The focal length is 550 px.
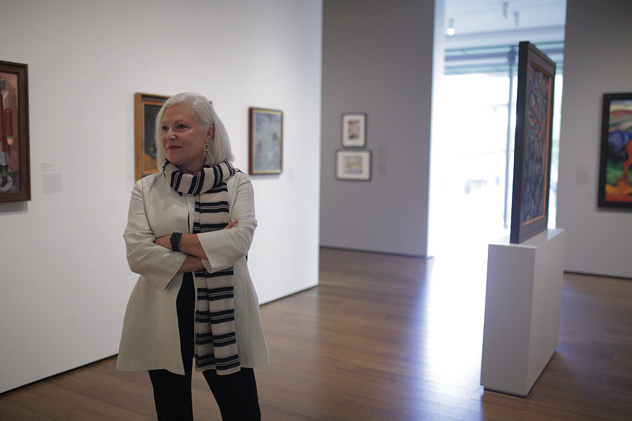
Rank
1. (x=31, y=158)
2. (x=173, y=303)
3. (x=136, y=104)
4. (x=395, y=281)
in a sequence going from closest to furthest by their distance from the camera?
(x=173, y=303), (x=31, y=158), (x=136, y=104), (x=395, y=281)

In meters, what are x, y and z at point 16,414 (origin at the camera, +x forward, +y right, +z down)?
(3.18, -1.73, 1.18)

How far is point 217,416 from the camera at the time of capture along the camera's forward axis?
3223 mm

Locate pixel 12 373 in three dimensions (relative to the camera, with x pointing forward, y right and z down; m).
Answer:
(3.47, -1.91, 1.03)

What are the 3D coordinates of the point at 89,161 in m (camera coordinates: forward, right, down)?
(3.86, -1.59, -0.34)

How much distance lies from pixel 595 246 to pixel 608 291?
1.03 meters

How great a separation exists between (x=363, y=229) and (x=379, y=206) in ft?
1.59

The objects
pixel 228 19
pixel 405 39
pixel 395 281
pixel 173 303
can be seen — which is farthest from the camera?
pixel 405 39

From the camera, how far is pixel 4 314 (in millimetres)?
3412

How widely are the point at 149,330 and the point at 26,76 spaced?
2.19m

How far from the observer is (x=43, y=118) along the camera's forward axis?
3547 millimetres

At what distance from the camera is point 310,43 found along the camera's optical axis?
6234mm

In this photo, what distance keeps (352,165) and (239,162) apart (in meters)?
4.02

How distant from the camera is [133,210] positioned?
2088 mm

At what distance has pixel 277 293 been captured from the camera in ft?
19.5

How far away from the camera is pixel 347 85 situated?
29.6 ft

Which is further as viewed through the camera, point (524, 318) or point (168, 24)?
point (168, 24)

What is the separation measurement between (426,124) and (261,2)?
12.3 feet

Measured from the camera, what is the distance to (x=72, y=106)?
3.72m

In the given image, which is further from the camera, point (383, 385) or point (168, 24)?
point (168, 24)

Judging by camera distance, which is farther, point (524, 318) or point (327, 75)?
point (327, 75)

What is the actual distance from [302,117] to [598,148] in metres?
4.07

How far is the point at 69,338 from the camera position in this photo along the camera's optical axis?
3.80 metres
